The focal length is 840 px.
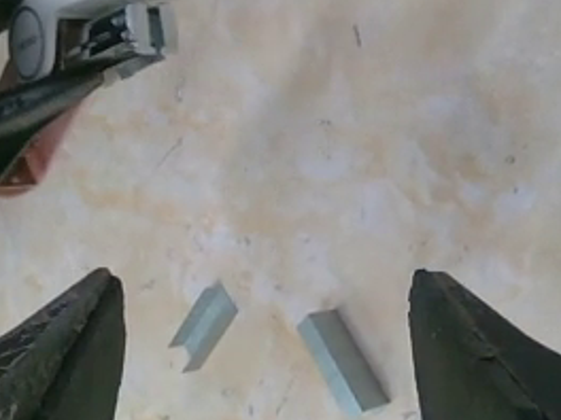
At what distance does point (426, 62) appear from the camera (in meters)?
0.241

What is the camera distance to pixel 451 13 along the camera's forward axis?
0.234 metres

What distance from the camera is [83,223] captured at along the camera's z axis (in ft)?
1.248

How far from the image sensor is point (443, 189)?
0.239 meters

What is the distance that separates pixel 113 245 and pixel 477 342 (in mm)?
273

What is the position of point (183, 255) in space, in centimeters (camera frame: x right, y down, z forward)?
(-3.8, 1.8, 32.7)

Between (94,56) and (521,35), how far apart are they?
11.4 cm

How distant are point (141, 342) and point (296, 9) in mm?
155

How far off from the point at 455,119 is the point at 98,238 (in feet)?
0.629

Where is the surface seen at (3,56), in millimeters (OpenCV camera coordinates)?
(-144, -81, 432)

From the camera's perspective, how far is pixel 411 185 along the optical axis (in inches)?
9.72

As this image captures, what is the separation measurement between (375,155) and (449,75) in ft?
0.116

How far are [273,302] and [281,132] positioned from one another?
5.9 cm

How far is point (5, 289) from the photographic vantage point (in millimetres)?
438

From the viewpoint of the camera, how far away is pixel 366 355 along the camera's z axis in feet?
0.860

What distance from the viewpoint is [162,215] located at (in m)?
0.336

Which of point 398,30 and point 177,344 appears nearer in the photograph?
point 398,30

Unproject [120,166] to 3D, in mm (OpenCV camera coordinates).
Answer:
(-69, -19, 357)

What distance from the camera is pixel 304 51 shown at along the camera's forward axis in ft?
0.906
